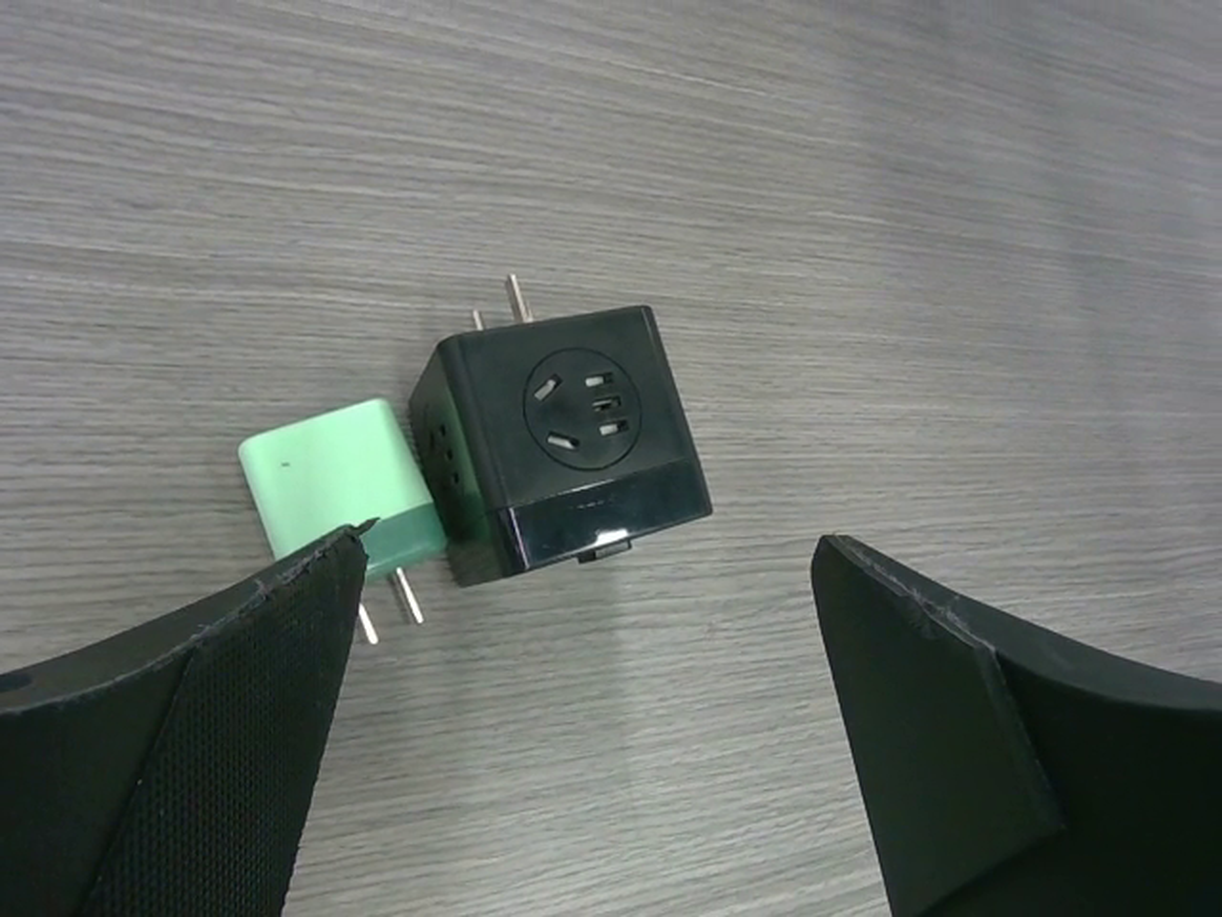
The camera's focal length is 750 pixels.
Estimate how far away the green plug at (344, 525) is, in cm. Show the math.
True span ≈ 4.0 cm
Opposite edges: (274, 551), (430, 495)
Span in the image = √((430 − 274)² + (551 − 495)²) = 166 px
Depth = focal length × true span / span in the image = 750 × 4.0 / 166 = 18.1 cm
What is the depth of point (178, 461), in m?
0.200
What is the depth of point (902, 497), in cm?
29.7
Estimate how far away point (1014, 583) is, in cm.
31.1
